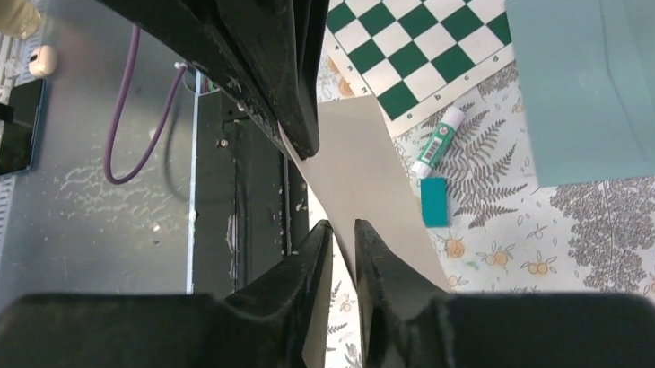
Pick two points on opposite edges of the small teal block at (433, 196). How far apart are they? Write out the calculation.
Real size: about 5.0 cm
Opposite edges: (432, 177), (435, 226)
Apparent size = sqrt((435 - 432)^2 + (226 - 177)^2) = 49 px
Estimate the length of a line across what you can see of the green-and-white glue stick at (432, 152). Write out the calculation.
Real size: about 8.4 cm
Opposite edges: (418, 177), (459, 108)
Apparent size = sqrt((459 - 418)^2 + (177 - 108)^2) = 80 px
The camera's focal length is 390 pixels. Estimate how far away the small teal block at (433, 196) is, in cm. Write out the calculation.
Distance from the camera = focal length * real size / apparent size = 390 * 5.0 / 49 = 39.8 cm
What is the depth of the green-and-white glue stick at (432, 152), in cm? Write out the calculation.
Distance from the camera = focal length * real size / apparent size = 390 * 8.4 / 80 = 41.0 cm
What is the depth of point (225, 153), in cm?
49.7
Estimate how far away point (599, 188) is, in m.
0.363
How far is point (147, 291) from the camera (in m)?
0.480
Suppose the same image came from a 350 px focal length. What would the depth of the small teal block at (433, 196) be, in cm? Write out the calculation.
Distance from the camera = focal length * real size / apparent size = 350 * 5.0 / 49 = 35.7 cm
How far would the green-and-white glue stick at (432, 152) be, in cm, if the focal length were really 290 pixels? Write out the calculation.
Distance from the camera = focal length * real size / apparent size = 290 * 8.4 / 80 = 30.4 cm
